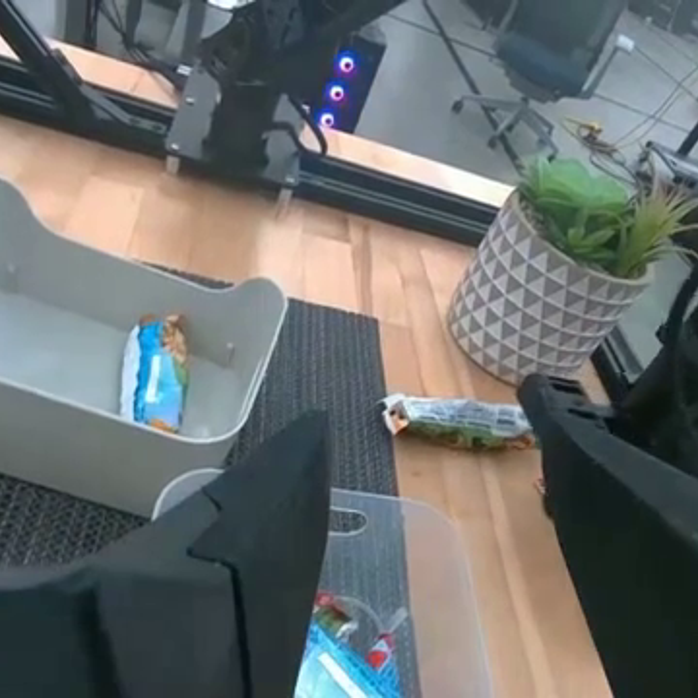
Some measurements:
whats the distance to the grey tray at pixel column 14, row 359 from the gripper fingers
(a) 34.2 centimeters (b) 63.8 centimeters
a
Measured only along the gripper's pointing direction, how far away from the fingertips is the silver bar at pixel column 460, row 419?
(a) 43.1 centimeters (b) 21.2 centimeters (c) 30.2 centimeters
c
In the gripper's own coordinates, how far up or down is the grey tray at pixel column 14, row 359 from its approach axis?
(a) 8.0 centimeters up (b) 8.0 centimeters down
b
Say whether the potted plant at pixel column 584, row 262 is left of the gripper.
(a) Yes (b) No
b
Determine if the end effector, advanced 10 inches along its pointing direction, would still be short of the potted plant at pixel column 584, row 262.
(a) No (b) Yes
b
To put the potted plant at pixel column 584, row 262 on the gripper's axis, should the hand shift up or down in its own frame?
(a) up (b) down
b
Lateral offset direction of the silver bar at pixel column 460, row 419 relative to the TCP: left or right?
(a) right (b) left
a
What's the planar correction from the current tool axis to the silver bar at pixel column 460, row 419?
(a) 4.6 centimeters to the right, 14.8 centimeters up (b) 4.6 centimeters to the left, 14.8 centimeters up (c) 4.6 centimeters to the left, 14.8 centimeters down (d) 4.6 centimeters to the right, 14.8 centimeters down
d
